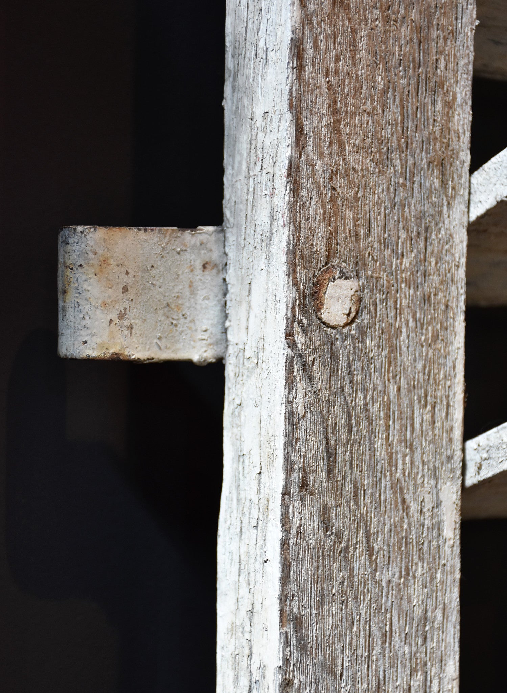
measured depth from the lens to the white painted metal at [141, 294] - 15.8cm
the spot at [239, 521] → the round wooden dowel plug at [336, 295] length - 5.2cm
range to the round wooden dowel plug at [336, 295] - 14.6cm
